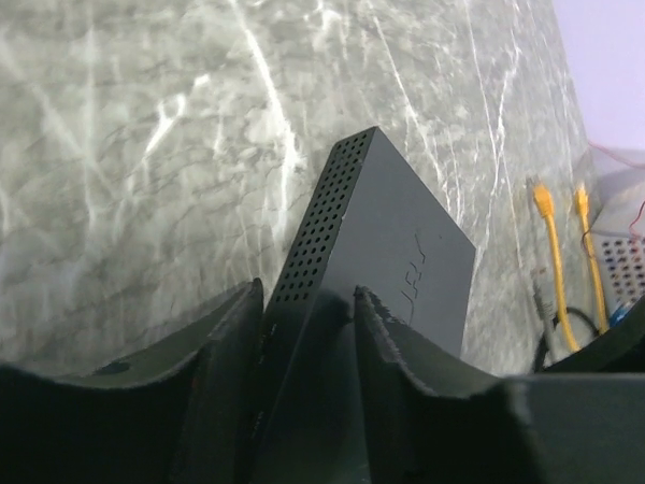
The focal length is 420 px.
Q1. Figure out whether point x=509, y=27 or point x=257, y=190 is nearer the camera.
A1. point x=257, y=190

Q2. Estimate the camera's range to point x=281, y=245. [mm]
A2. 168

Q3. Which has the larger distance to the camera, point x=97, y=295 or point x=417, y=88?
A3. point x=417, y=88

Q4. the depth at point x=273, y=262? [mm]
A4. 164

